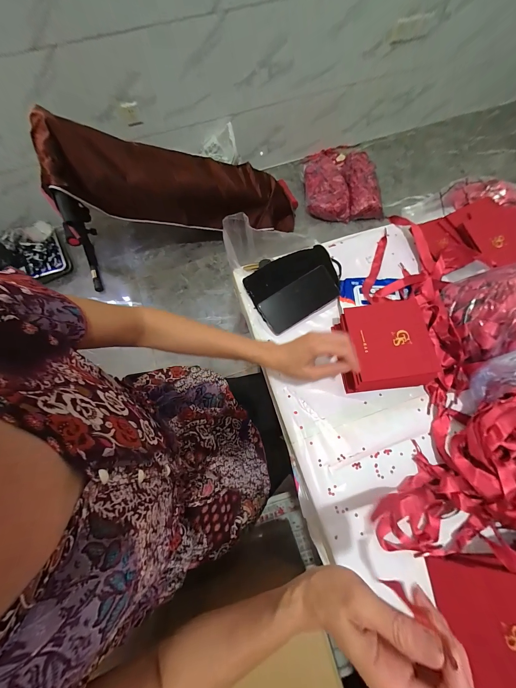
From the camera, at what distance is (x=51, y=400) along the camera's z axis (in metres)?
0.21

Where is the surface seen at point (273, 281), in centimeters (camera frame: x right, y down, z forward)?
(3.4, -13.4, 54.0)

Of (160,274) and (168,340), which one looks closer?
(168,340)

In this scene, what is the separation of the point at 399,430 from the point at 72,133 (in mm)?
1529

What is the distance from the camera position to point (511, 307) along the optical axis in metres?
0.42

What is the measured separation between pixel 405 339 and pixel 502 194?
1.634 feet

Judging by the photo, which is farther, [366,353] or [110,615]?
[366,353]

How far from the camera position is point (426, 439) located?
0.45 meters

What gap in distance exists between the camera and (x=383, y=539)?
0.41 meters

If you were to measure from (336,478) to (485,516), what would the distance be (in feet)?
0.76

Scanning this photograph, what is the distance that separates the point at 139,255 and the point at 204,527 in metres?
1.70

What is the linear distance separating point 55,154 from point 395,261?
138.0 centimetres

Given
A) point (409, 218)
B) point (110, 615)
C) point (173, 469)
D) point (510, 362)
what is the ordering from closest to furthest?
point (110, 615) → point (173, 469) → point (510, 362) → point (409, 218)

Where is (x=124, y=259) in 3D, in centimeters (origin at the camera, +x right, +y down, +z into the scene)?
(-85.3, -54.1, 161.6)

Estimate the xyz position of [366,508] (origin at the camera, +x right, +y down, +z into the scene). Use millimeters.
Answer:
(182, 274, 421)

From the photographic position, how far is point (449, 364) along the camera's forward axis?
0.47m

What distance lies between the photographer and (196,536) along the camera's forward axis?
0.43 m

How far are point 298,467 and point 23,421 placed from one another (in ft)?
1.36

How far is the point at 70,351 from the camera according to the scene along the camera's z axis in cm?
27.3

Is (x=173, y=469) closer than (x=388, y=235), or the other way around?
(x=173, y=469)

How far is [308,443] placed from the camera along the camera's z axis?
461 mm

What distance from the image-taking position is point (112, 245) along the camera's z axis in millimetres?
1588

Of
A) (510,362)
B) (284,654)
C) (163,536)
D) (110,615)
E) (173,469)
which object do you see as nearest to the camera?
(110,615)
